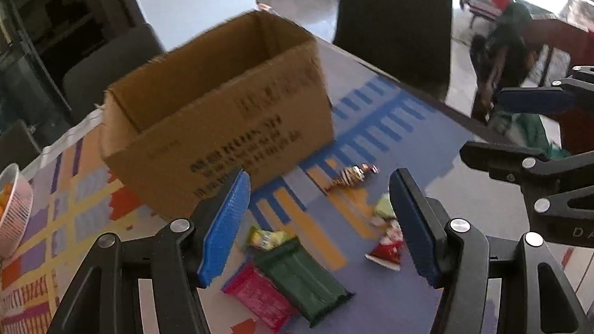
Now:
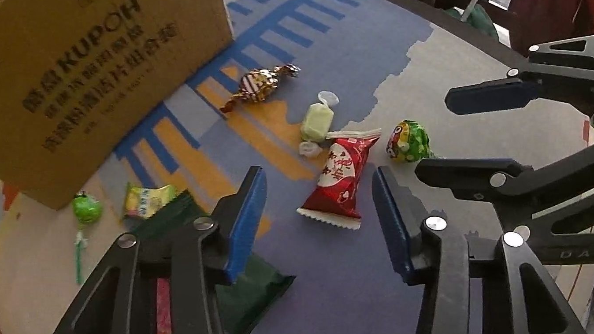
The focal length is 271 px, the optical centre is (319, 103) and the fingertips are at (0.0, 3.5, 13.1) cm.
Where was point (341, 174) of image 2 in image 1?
[394, 238]
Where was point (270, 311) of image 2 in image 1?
[335, 312]
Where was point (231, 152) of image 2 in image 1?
[328, 216]
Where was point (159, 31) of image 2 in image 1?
[290, 135]
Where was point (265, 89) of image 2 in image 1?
[356, 182]
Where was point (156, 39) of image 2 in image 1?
[287, 139]
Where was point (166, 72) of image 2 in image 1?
[288, 159]
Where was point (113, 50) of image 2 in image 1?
[259, 143]
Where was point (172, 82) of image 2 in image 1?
[290, 164]
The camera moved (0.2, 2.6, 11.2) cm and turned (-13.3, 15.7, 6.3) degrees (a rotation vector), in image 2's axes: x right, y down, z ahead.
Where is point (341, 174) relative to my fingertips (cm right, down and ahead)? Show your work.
Match in image 1: (394, 238)
Lens distortion: too large to triangulate
Depth ≈ 14.4 cm
Right of the camera = (x - centre x) × depth / focal length = (341 - 319) × 14.4 / 271 = 1.2 cm
Down from the camera = (y - centre y) × depth / focal length = (174 - 103) × 14.4 / 271 = 3.8 cm
Offset = (right, down, depth) - fingertips = (1.2, 3.8, 14.4) - (0.0, 3.5, 13.1) = (1.2, 0.3, 1.3) cm
Is that point where the fingertips would close? maybe
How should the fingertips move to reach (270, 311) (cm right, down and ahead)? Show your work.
Match in image 1: (335, 312)
Lens distortion: too large to triangulate
Depth ≈ 11.7 cm
Right of the camera ≈ -2.7 cm
Down from the camera ≈ 11.7 cm
Offset = (right, down, depth) - fingertips = (-2.7, 11.7, 11.7) - (0.0, 3.5, 13.1) = (-2.7, 8.2, -1.4) cm
Is that point where the fingertips would close? no
